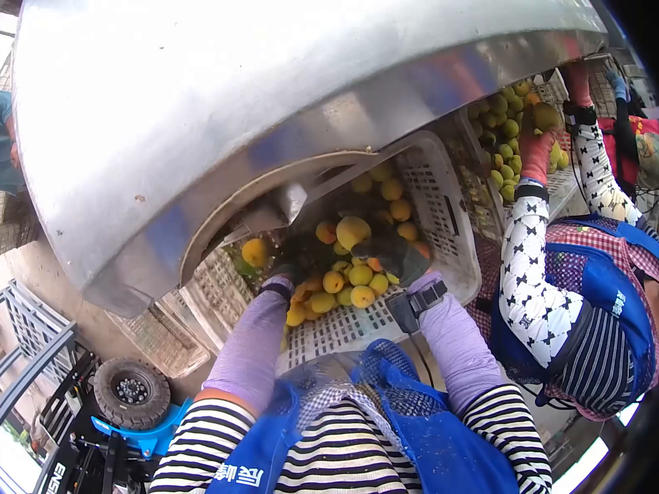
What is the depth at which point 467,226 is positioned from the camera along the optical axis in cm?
43.3

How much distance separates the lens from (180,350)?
1.159m

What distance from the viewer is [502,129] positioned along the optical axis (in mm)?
619

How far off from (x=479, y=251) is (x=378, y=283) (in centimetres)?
30.0

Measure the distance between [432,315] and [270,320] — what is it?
0.846 ft

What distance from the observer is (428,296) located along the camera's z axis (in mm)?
370

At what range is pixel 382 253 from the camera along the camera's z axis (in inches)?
14.47

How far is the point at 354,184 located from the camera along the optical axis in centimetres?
61.6

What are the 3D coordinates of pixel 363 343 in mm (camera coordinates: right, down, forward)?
(72, 198, 491)

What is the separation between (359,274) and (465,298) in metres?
0.264

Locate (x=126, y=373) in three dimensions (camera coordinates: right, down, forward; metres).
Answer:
(-1.638, 1.076, 1.383)

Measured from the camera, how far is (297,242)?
2.172ft

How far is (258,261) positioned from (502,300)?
1.716ft

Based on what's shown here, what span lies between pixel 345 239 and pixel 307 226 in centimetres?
29.0

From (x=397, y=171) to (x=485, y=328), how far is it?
439 mm

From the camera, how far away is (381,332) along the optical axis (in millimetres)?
500

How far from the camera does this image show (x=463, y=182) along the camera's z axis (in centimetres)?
52.8

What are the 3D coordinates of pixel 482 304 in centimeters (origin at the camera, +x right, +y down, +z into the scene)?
(35.9, 13.2, 50.0)
